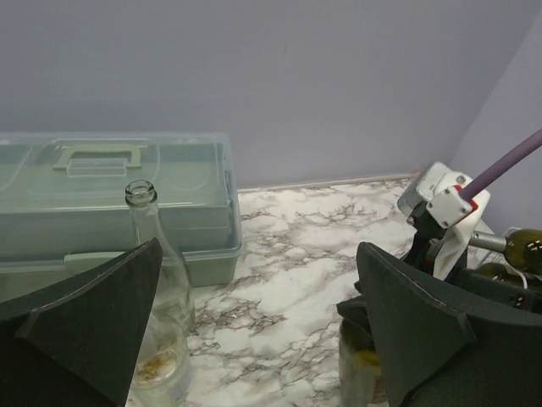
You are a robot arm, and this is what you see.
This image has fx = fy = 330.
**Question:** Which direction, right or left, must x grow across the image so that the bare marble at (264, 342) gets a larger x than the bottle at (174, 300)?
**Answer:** right

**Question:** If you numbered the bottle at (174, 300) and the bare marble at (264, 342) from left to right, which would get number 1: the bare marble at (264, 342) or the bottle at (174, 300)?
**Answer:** the bottle

